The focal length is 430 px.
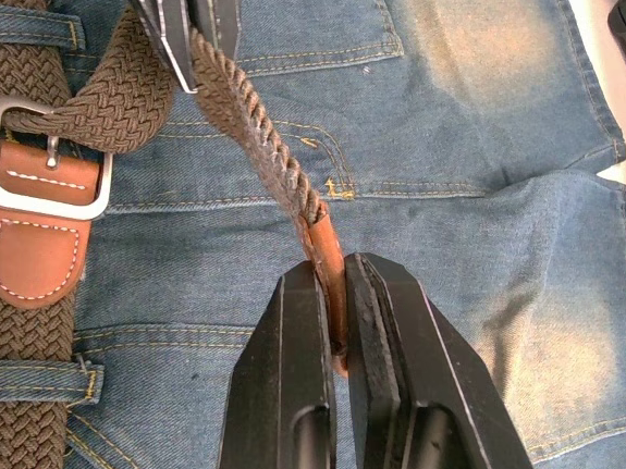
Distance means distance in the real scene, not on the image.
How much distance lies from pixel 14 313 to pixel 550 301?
1.053 ft

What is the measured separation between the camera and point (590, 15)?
438 mm

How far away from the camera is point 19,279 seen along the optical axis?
0.153m

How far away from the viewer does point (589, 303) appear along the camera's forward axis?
0.333 meters

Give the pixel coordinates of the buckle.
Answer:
[45,209]

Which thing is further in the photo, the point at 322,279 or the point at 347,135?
the point at 347,135

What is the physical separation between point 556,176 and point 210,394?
288 mm

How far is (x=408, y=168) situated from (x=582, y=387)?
8.49 inches

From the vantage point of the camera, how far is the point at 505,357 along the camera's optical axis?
0.276 m

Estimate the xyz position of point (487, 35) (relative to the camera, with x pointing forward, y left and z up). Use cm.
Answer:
(34.1, -13.8, 15.8)

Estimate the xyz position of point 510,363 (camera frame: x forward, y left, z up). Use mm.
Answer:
(277, -127, -84)

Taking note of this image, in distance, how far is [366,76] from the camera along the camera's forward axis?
0.872 ft

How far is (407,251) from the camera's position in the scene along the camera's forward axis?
0.832 feet

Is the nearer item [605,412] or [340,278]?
[340,278]

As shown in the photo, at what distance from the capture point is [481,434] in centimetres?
5.6

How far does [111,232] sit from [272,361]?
0.465ft

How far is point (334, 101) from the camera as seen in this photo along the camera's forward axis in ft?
0.818

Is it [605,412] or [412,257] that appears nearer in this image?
[412,257]
